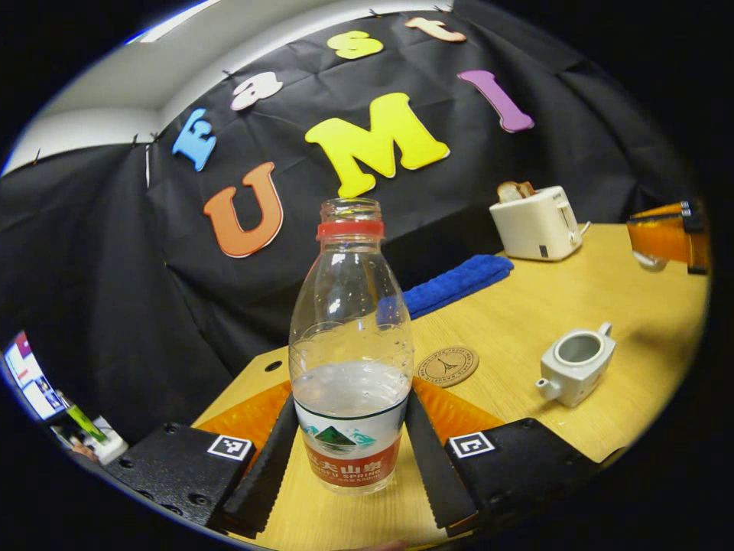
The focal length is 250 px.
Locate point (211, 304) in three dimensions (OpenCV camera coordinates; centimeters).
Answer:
(-52.4, 10.8, 70.1)

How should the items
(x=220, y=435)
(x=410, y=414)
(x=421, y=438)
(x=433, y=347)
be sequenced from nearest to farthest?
(x=220, y=435), (x=421, y=438), (x=410, y=414), (x=433, y=347)

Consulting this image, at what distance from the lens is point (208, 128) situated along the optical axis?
643 mm

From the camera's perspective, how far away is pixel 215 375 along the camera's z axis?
65.6 centimetres

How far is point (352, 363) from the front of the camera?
9.6 centimetres

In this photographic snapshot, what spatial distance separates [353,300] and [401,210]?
560 mm

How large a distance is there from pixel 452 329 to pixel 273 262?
0.519m

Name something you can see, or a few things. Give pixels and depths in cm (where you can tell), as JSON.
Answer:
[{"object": "table", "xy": [540, 306], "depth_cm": 30.2}, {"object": "open teapot", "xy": [574, 371]}, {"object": "coaster", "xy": [447, 365], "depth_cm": 28.6}, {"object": "toaster", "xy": [538, 222], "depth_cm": 37.9}, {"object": "water bottle", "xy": [351, 360]}]

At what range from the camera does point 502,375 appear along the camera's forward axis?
8.68 inches

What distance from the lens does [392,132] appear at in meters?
0.569

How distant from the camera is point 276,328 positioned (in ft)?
2.317

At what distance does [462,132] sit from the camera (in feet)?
1.766

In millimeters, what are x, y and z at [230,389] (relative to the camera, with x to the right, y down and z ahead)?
(-324, 308, 460)

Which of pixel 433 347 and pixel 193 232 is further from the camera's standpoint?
pixel 193 232

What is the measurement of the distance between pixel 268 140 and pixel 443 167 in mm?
546

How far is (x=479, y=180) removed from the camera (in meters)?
0.574

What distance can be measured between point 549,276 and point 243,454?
0.503m

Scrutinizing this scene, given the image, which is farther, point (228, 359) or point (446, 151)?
point (228, 359)
